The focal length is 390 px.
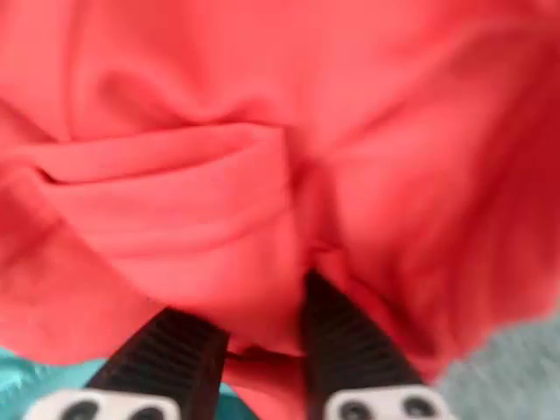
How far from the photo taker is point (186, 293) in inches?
4.12

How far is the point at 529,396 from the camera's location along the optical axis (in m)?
0.169

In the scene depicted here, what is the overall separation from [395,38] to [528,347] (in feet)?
0.435

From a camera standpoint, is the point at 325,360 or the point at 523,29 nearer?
the point at 325,360

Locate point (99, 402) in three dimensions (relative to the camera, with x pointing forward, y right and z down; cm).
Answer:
(7.0, -3.4, 3.4)

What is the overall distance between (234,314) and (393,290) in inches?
2.30

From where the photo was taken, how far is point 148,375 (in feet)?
0.271

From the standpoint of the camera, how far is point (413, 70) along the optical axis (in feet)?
0.376

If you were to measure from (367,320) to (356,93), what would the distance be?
0.212ft

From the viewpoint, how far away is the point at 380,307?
13.8 centimetres

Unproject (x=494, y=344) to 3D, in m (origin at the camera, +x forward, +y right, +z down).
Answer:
(0.158, 0.082, 0.053)

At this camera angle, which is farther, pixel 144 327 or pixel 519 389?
pixel 519 389

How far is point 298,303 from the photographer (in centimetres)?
11.9

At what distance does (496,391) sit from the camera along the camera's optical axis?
166 millimetres

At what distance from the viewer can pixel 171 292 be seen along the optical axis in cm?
10.5

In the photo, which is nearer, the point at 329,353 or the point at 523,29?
the point at 329,353
